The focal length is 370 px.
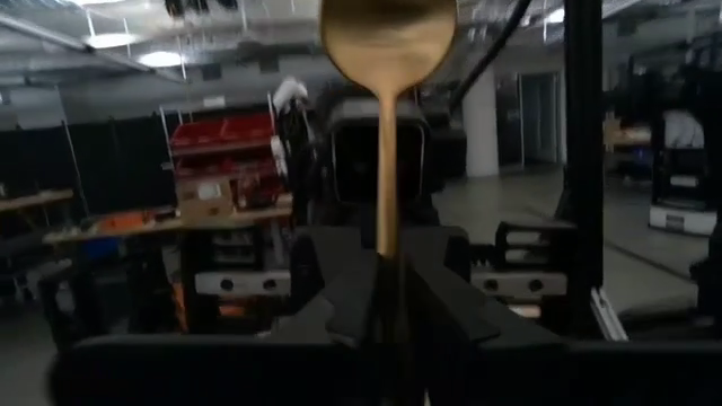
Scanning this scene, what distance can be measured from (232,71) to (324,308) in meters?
5.220

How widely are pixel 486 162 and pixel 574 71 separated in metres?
5.126

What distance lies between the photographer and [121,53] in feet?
14.418

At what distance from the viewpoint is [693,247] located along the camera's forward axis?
10.622 ft

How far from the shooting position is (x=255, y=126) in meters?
4.164

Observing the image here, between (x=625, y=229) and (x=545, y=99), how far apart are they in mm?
2303

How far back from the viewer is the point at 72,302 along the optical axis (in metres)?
2.464

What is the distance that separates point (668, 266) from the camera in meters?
2.950

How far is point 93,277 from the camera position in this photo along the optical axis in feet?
8.048

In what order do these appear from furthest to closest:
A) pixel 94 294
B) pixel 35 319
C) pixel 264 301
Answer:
pixel 35 319 → pixel 94 294 → pixel 264 301

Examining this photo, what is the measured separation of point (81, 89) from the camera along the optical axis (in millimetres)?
4461

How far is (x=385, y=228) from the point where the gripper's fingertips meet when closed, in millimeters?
13

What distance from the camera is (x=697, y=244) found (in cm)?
328.0

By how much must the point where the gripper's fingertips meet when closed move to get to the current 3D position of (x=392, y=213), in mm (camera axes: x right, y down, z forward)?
(-1, -17, 2)

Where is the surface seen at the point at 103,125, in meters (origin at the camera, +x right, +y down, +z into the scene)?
(-2.917, -0.904, 4.053)

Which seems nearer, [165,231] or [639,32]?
[165,231]

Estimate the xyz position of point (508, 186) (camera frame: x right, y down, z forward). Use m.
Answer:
(2.023, -0.275, 5.094)

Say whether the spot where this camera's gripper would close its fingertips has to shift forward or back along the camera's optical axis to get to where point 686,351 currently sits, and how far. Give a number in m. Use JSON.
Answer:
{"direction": "back", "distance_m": 0.075}

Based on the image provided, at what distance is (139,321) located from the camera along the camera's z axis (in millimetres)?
2476

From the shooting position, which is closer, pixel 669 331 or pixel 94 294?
pixel 669 331

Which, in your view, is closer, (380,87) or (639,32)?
(380,87)

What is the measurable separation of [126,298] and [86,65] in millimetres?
3562

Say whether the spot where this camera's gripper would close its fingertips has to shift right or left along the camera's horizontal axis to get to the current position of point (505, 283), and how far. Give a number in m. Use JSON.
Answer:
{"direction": "right", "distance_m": 0.059}

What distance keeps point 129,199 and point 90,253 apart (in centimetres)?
133.8

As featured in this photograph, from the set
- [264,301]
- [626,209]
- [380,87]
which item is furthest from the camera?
[626,209]

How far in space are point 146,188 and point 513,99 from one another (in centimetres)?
494.9

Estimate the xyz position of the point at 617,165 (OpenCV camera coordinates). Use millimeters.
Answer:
(3316, -537, 4719)
